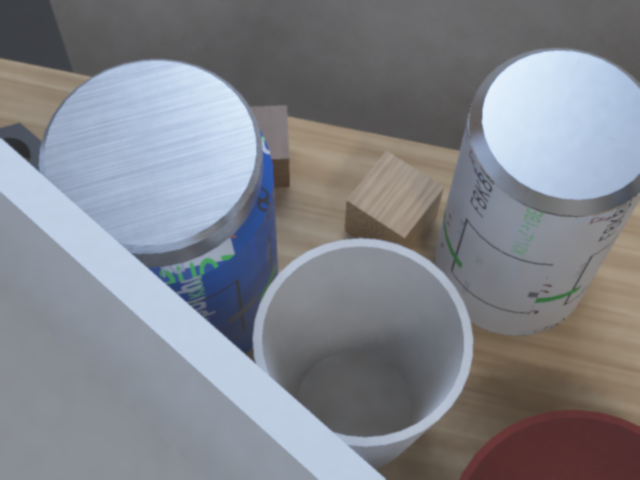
**Question:** How much distance lies between the can at (540, 187) and the jar at (174, 182), point to point? No need to be exact.
**Answer:** 12cm

**Question:** The cube at (393, 203) or the can at (540, 187), farther from camera?
**Answer:** the cube

**Question:** How far does the camera sit from the surface at (135, 159)? No need to be exact.
**Answer:** 37cm

**Question:** What's the z-distance of the jar at (174, 182) from the camera? No need to be exact.
**Answer:** 37cm

